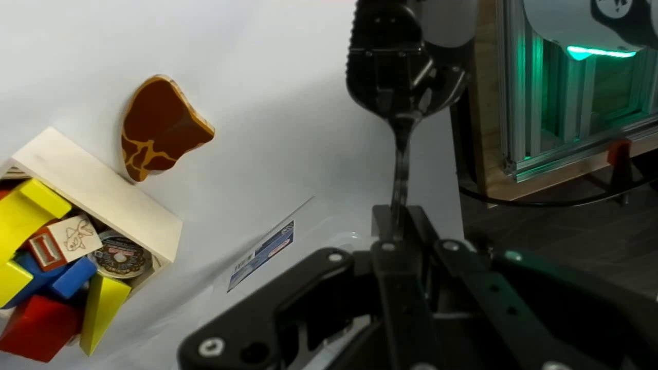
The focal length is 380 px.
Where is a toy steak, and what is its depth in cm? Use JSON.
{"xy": [160, 123], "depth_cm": 30.5}
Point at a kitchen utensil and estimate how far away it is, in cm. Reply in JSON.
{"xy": [386, 67], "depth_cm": 14.9}
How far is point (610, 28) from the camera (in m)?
0.351
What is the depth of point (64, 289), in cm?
28.8
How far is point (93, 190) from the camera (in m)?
0.291
